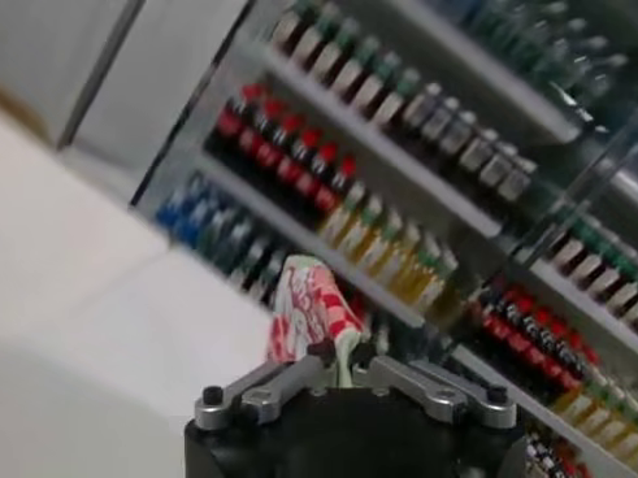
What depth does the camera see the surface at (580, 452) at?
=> approximately 5.3 feet
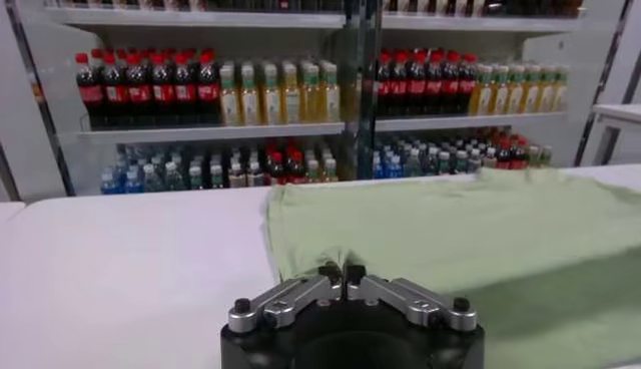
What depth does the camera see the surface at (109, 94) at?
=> approximately 3.4 feet
